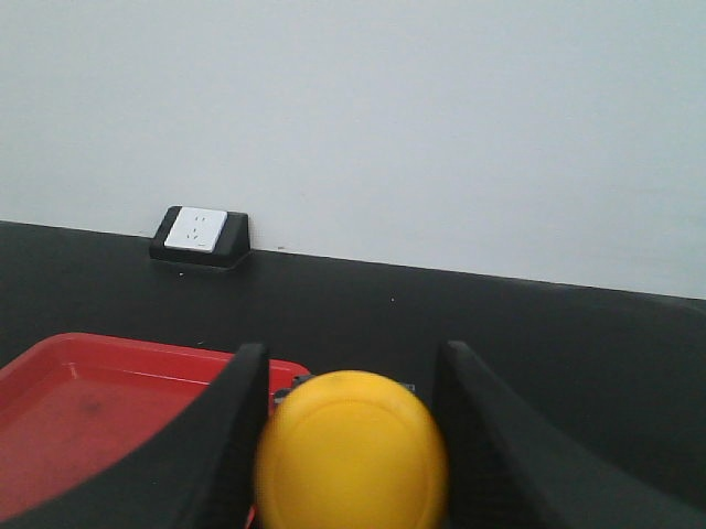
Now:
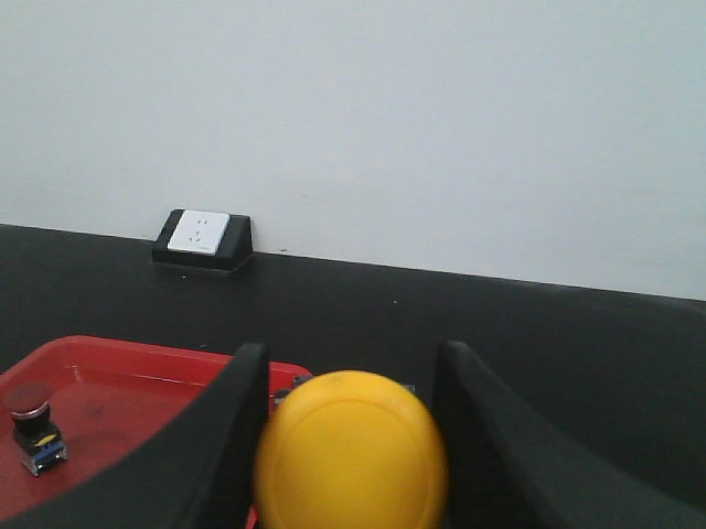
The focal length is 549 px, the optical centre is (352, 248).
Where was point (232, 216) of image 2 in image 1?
[229, 213]
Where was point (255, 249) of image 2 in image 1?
[252, 247]
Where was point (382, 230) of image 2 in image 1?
[381, 228]
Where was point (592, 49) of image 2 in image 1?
[594, 46]
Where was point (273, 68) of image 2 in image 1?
[272, 64]
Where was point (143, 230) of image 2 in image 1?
[141, 227]
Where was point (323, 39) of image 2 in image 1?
[323, 35]
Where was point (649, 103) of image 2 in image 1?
[650, 101]
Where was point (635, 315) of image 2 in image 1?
[636, 314]
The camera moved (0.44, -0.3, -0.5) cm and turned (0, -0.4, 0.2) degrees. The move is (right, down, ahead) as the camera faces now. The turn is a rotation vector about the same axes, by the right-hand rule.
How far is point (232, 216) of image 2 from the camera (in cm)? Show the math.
In image 1: (229, 213)
Lens distortion: small
Without the rotation = (229, 213) rotated by (0, 0.4, -0.2) degrees = (233, 213)
Shift in y = 213 − 216 = -3 px, too small to triangulate
Depth by eye ≈ 96.1 cm
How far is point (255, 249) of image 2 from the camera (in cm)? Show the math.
In image 1: (252, 247)
Lens distortion: small
Without the rotation = (252, 247) rotated by (0, 0.4, -0.2) degrees = (256, 247)
Shift in y = 247 − 249 = -2 px, too small to triangulate
Depth by eye ≈ 99.4 cm
